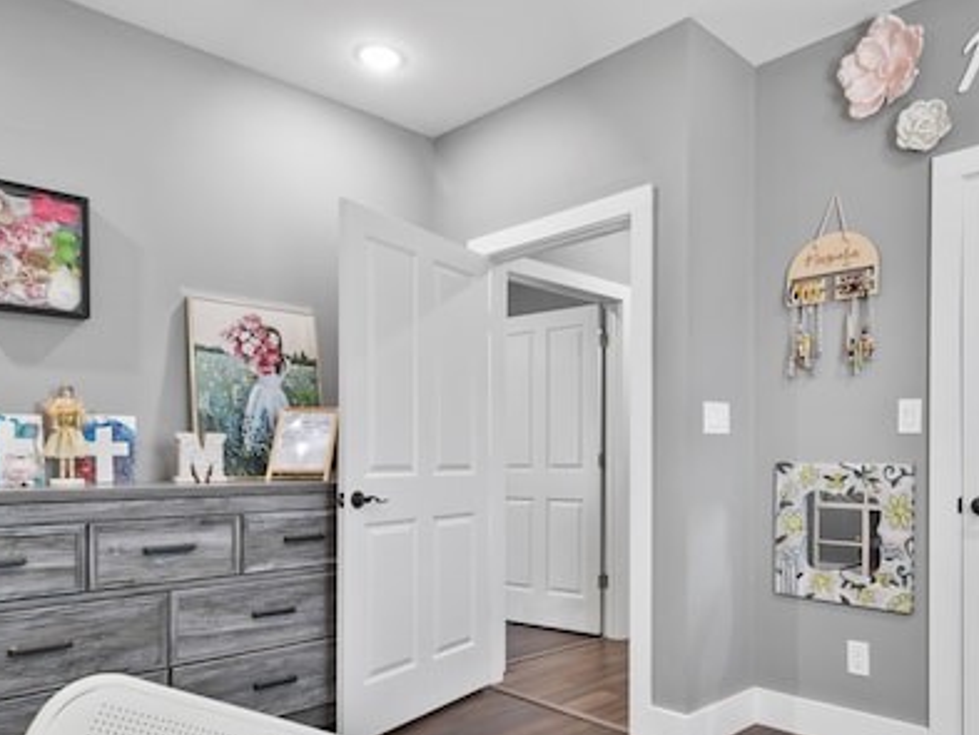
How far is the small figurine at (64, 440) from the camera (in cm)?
264.8
